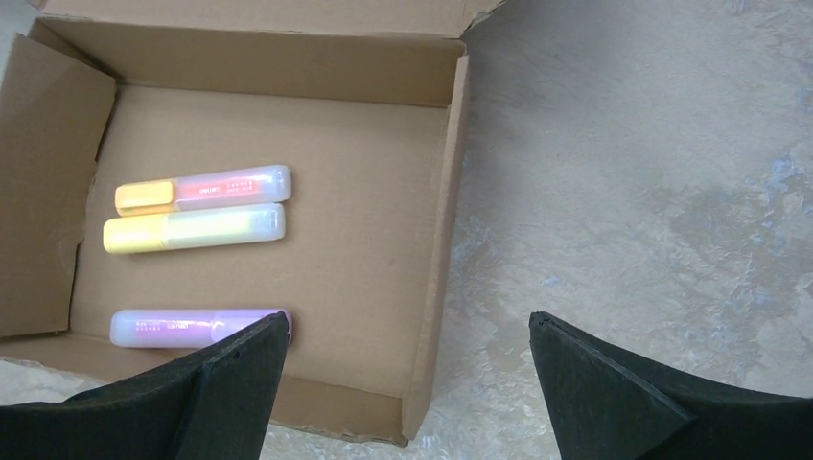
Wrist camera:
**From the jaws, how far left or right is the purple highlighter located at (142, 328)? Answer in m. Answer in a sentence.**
Measured sideways from the fingers, the position of the purple highlighter located at (142, 328) is 0.166m to the left.

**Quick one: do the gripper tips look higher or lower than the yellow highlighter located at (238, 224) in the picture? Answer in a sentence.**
In the picture, the gripper tips appear lower than the yellow highlighter located at (238, 224).

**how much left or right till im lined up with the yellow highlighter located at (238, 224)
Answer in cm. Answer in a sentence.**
Taken left-right from the claw, the yellow highlighter located at (238, 224) is located 10.6cm to the left.

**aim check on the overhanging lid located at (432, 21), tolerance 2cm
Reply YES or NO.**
NO

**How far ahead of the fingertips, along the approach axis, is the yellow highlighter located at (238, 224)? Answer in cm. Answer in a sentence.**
The forward distance from the fingertips along the gripper's pointing direction to the yellow highlighter located at (238, 224) is 9.7cm.

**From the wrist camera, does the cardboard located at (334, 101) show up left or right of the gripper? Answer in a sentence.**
To reach the cardboard located at (334, 101), the hand has to go left.

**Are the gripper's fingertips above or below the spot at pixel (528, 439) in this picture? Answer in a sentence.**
The gripper's fingertips appear above the spot at pixel (528, 439) in the picture.

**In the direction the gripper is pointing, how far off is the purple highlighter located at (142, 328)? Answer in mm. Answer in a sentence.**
Along the tool axis, the purple highlighter located at (142, 328) sits beyond the tool tip by 51mm.

